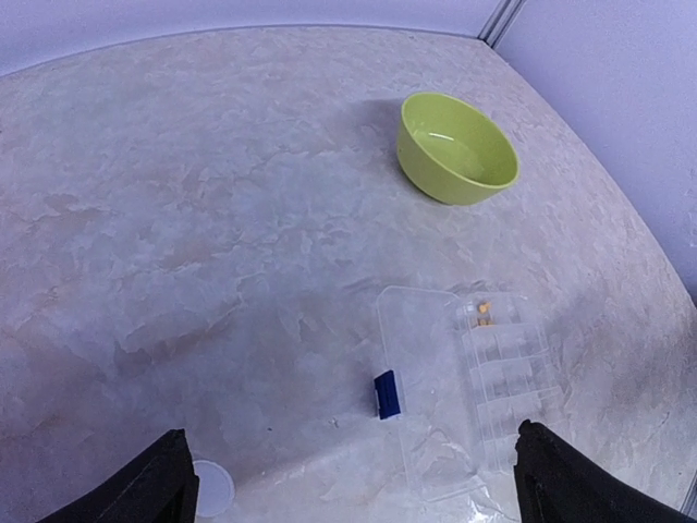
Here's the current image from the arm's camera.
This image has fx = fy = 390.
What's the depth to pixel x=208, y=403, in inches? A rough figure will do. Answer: 7 in
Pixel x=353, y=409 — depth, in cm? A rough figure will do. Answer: 21 cm
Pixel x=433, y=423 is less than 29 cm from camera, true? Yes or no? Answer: yes
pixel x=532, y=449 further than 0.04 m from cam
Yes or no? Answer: yes
